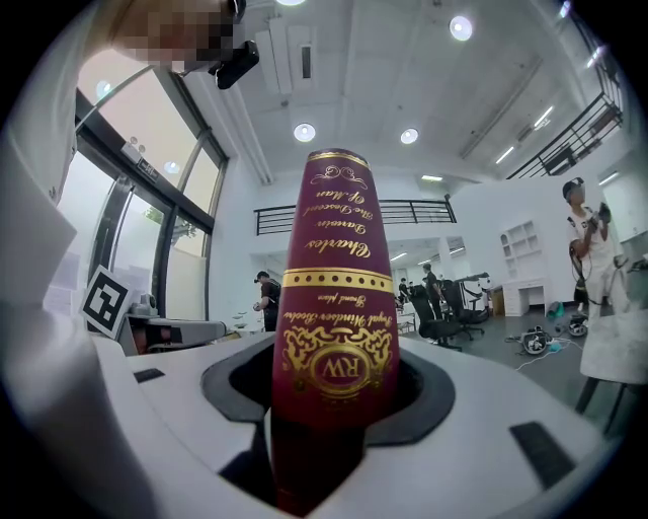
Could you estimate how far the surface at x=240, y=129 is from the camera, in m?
2.661 metres

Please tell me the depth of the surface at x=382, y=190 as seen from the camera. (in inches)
172.8 inches

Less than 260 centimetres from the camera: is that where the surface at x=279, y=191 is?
no

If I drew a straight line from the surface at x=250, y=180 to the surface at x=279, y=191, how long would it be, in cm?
90.3 centimetres

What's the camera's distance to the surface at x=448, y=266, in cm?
363.6 centimetres

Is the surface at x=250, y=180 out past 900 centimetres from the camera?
no

